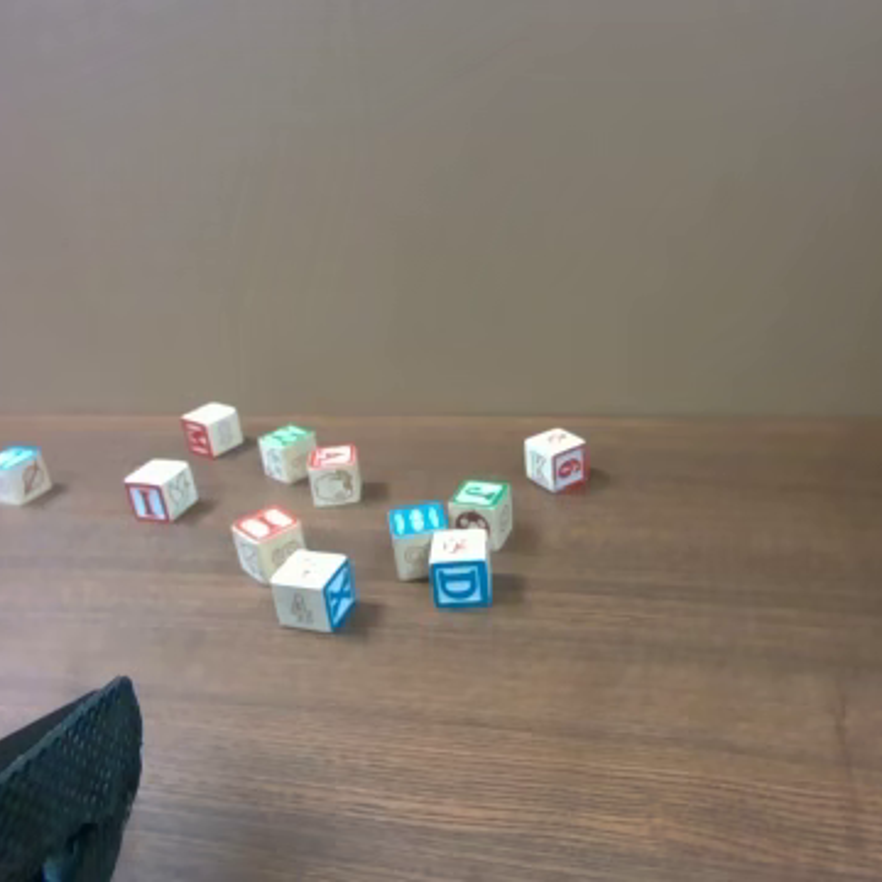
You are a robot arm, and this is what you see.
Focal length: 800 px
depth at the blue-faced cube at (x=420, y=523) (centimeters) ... 43.8
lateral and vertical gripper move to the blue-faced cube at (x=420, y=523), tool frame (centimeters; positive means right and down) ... (-5.9, 15.3)
